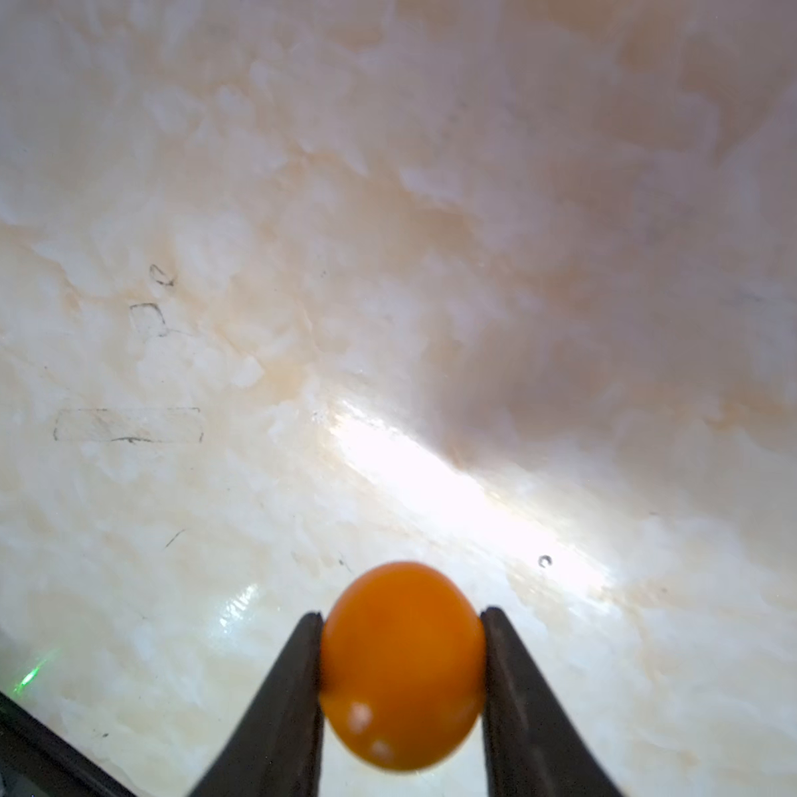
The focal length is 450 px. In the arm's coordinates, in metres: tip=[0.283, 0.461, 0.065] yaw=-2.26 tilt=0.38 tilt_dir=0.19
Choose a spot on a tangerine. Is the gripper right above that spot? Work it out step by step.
Tangerine: at (404, 696)
Spot straight below the gripper: (399, 636)
Gap right in the image ≈ 0.007 m
Gap up in the image ≈ 0.006 m (as if seen from straight overhead; perspective puts the point's pixel below the landing spot)
Image right, in the arm's axes = (cos(yaw), sin(yaw)) = (cos(-2.26), sin(-2.26)) = (-0.636, -0.772)
Image up, in the arm's axes = (-sin(yaw), cos(yaw)) = (0.772, -0.636)
Move = gap right × image right + gap up × image up = 0.007 × (-0.636, -0.772) + 0.006 × (0.772, -0.636) = (0.000, -0.009) m
New position = tip + move = (0.283, 0.461) + (0.000, -0.009) = (0.283, 0.452) m
Distance to move = √(0.000² + (-0.009)²) = 0.009 m
Lined up (within 0.02 m)? 0.009 < 0.02, so yes
